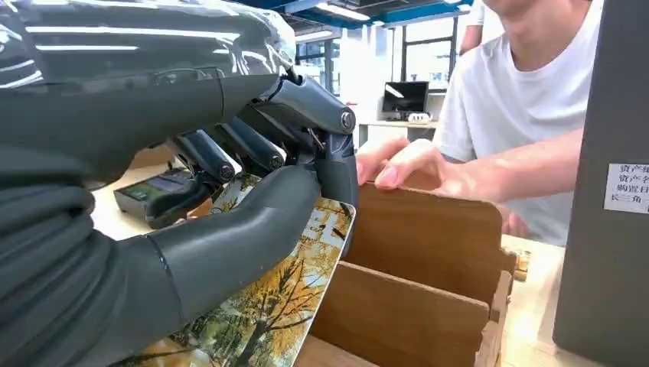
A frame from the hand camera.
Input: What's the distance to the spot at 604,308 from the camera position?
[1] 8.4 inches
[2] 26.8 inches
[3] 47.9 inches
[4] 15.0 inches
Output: 1
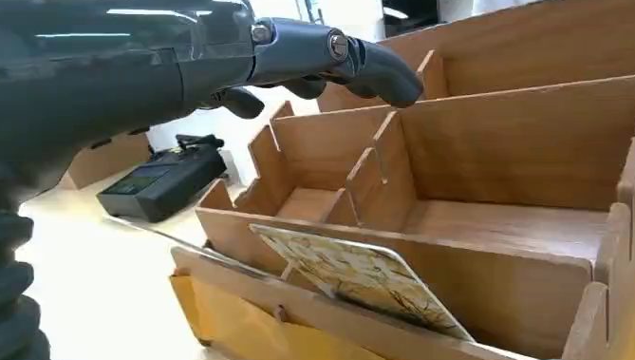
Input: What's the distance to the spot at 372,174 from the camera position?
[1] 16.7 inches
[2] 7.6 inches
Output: 2
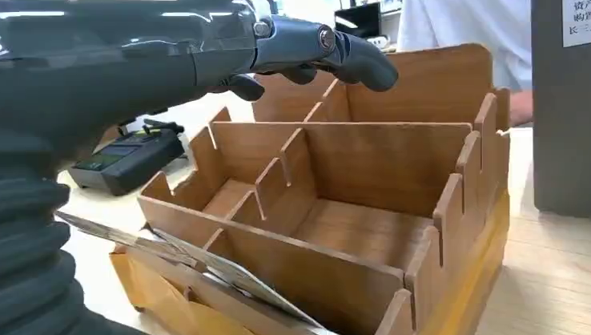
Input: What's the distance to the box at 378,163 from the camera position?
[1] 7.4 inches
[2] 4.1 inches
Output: 1
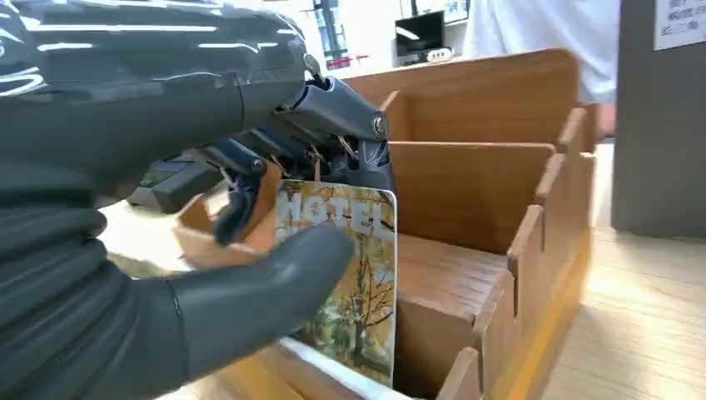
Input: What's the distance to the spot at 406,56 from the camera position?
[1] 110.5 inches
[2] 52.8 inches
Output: 1
